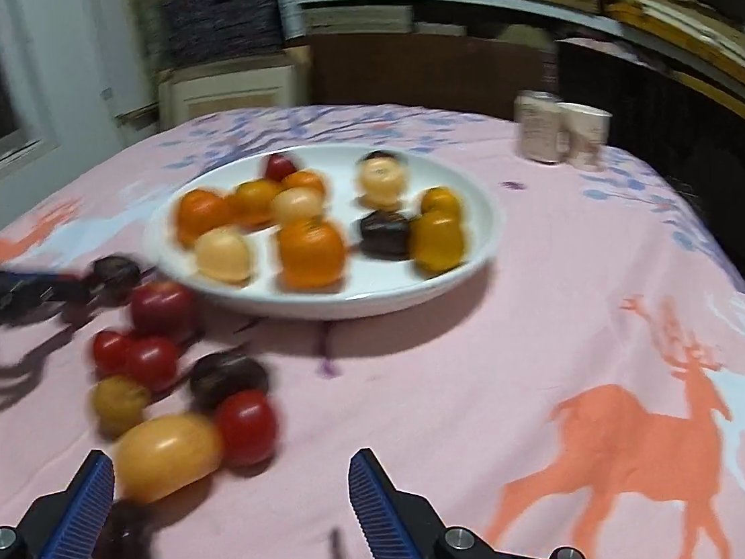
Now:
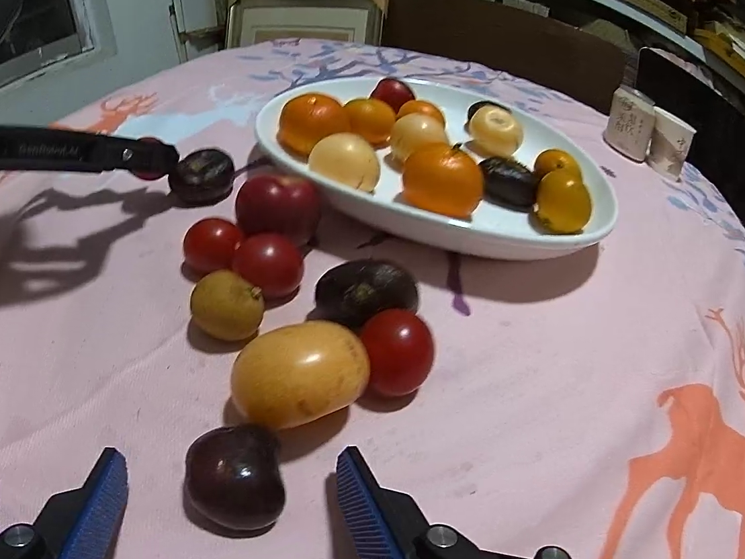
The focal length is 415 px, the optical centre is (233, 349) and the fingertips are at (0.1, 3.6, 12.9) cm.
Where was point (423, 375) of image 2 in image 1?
[272, 443]
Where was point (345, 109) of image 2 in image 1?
[227, 198]
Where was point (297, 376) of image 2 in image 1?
[145, 462]
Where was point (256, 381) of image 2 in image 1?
[123, 467]
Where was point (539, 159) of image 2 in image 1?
[422, 200]
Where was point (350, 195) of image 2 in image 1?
[214, 292]
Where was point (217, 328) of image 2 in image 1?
[113, 423]
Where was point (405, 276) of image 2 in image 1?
[248, 362]
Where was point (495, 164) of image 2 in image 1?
[370, 221]
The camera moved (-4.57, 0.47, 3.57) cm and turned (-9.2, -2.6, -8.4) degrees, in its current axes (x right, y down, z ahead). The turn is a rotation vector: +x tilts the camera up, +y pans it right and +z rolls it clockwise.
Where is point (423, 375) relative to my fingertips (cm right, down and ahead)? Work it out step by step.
In image 1: (272, 443)
Lens distortion: too large to triangulate
Depth by eye ≈ 13.0 cm
Right of the camera ≈ 6.4 cm
Down from the camera ≈ 0.9 cm
Offset = (right, down, depth) − fingertips = (6.4, 0.9, 13.0) − (0.1, 3.6, 12.9) = (6.3, -2.7, 0.1) cm
Between the fingers? no
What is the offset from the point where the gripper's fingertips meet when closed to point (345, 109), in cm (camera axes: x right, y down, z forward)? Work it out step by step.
In image 1: (227, 198)
Lens distortion: too large to triangulate
Depth by eye ≈ 24.9 cm
Right of the camera ≈ 7.9 cm
Down from the camera ≈ -17.0 cm
Offset = (right, down, depth) − fingertips = (7.9, -17.0, 24.9) − (0.1, 3.6, 12.9) = (7.8, -20.6, 12.0) cm
Between the fingers? no
